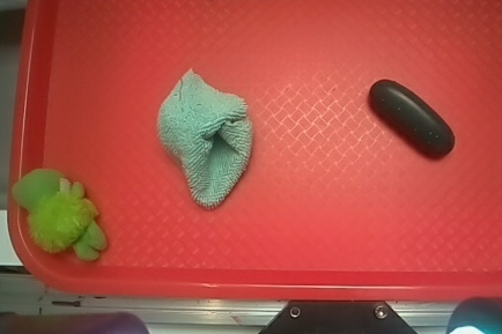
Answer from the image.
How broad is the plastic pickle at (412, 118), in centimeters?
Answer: About 2.9 centimeters.
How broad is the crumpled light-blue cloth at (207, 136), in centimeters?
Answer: About 7.3 centimeters.
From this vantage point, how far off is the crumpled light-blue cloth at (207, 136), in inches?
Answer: About 10.5 inches.
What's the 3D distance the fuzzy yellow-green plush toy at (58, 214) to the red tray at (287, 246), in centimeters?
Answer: About 16.9 centimeters.
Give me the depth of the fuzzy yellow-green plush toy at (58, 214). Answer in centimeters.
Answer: About 27.1 centimeters.
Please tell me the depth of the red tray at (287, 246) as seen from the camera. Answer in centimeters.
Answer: About 29.0 centimeters.
